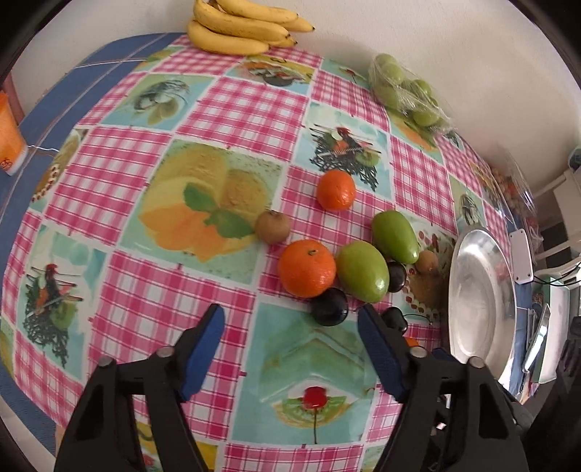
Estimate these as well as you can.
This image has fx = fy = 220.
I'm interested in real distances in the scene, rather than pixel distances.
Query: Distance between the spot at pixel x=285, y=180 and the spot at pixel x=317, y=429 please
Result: That's roughly 8.6 inches.
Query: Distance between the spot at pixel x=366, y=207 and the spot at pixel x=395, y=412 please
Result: That's roughly 8.2 inches.
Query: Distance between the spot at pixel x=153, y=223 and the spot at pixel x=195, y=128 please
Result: That's roughly 4.4 inches.
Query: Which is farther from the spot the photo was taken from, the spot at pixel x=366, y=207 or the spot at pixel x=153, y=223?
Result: I'd go with the spot at pixel x=366, y=207.
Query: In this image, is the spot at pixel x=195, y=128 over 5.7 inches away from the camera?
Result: Yes
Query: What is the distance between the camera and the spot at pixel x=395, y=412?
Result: About 6.1 inches from the camera.
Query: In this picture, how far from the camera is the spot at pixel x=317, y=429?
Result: It's roughly 5.3 inches from the lens.
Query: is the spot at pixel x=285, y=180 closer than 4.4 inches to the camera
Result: No
